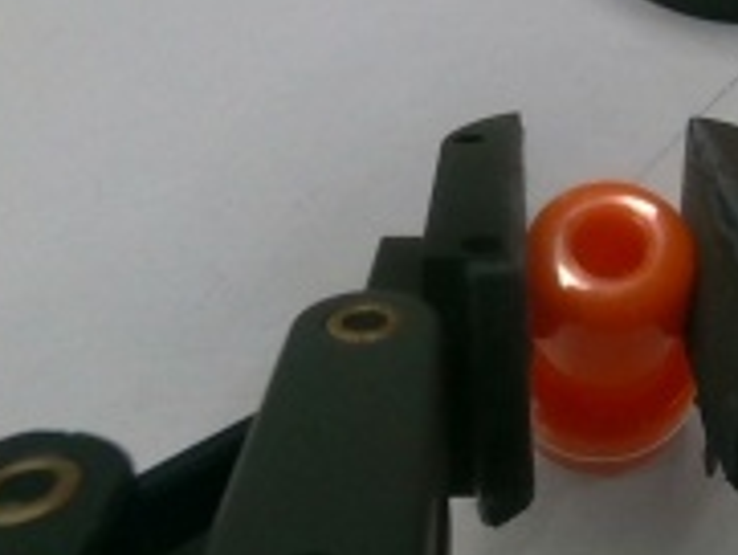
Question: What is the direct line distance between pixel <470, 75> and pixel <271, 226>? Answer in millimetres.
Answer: approx. 44 mm

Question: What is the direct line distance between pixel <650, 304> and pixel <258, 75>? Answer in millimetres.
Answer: approx. 101 mm

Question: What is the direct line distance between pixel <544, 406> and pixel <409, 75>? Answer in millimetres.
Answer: approx. 79 mm

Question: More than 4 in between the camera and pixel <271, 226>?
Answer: yes

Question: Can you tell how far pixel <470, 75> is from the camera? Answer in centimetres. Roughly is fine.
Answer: approx. 16 cm

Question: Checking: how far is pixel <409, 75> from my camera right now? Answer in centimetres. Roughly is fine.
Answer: approx. 16 cm

